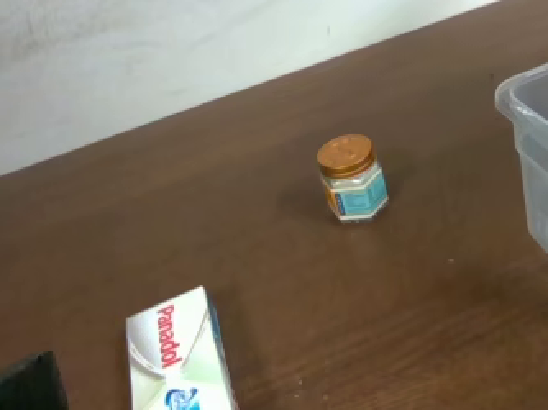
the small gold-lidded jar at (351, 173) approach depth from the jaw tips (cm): 25.8
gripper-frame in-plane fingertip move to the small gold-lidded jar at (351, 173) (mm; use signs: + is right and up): [17, -77]
